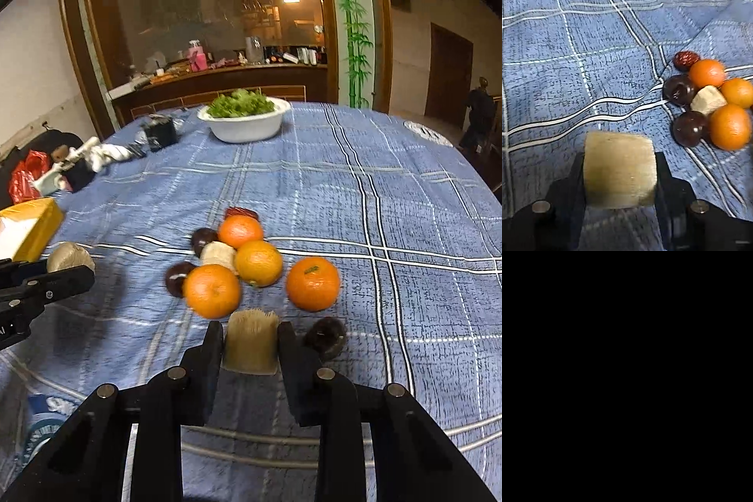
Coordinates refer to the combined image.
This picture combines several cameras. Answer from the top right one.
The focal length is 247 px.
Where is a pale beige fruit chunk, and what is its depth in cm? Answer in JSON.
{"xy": [620, 170], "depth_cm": 9.8}
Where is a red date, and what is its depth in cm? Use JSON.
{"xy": [686, 60], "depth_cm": 22.0}
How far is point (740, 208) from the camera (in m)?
0.15
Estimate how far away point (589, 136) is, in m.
0.11
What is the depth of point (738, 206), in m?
0.15
